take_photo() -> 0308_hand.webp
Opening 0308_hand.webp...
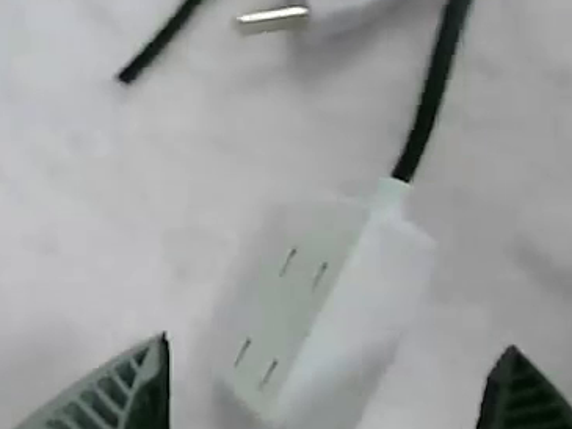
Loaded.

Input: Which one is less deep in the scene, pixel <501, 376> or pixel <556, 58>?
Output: pixel <501, 376>
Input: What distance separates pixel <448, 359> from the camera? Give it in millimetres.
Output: ~160 millimeters
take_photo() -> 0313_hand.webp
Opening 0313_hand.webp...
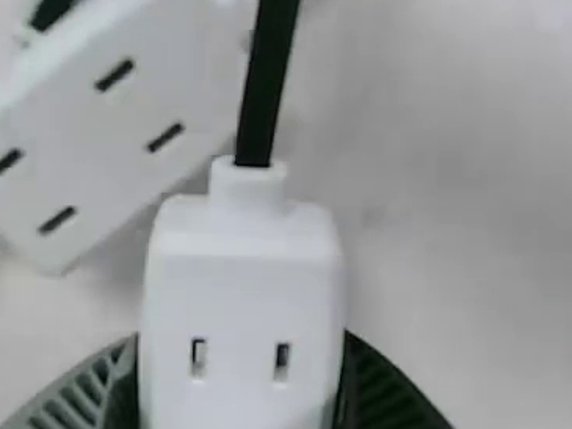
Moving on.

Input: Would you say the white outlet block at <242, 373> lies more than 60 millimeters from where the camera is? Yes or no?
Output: yes
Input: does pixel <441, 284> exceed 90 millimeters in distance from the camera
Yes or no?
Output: yes
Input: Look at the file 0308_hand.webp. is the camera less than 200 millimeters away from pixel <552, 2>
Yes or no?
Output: yes
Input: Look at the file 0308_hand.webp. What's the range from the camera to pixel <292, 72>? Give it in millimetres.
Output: ~167 millimeters
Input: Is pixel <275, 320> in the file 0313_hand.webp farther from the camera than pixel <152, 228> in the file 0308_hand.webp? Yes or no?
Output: no
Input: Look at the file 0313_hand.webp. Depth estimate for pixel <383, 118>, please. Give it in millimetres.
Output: ~133 millimeters
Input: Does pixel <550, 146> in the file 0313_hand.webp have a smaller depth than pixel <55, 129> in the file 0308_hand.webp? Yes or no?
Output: yes
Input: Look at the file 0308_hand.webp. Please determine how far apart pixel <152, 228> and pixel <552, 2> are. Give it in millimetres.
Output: ~102 millimeters
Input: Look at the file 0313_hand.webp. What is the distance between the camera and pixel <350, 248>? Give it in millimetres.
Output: ~141 millimeters
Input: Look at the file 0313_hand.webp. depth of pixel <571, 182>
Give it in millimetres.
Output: ~137 millimeters
